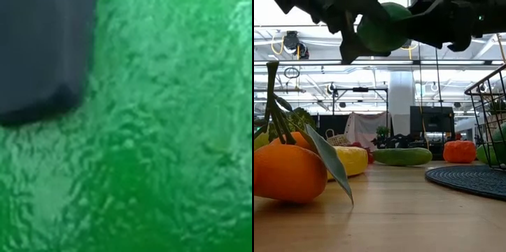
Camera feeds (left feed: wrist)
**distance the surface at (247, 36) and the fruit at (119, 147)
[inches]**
0.8

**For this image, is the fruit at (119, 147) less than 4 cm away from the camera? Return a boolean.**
False

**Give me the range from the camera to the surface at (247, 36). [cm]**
6.9

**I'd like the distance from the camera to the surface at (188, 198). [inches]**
2.6

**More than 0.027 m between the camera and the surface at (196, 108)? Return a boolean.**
True

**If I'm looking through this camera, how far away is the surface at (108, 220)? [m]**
0.065

